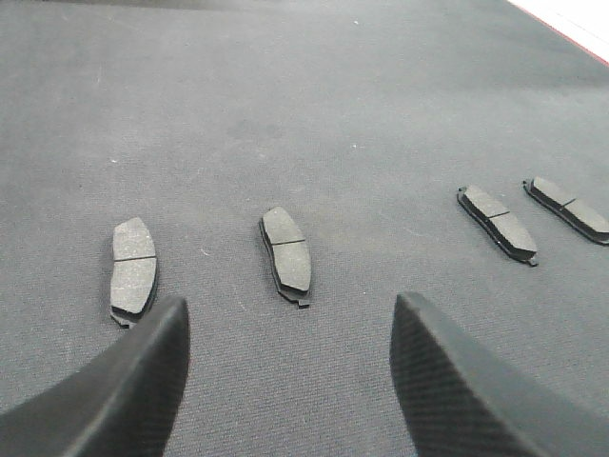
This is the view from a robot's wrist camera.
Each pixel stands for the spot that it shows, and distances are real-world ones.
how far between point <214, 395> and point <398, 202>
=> They're about 28.0 centimetres apart.
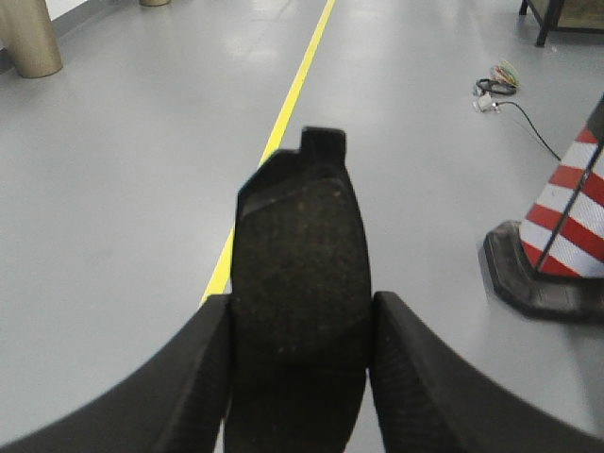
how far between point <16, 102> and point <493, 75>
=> They're about 247.9 centimetres apart.
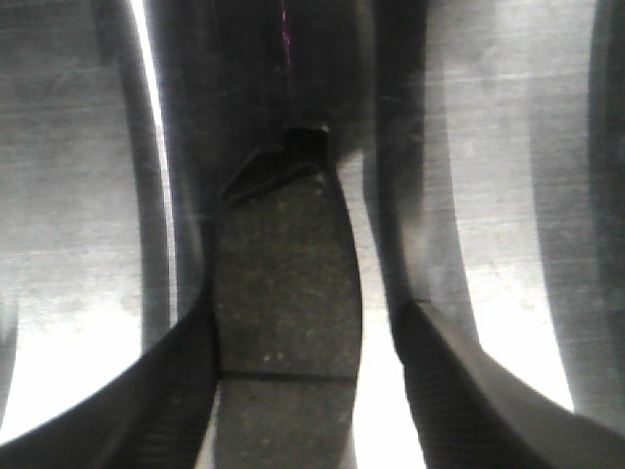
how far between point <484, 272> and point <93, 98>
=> They're about 9.6 centimetres apart.
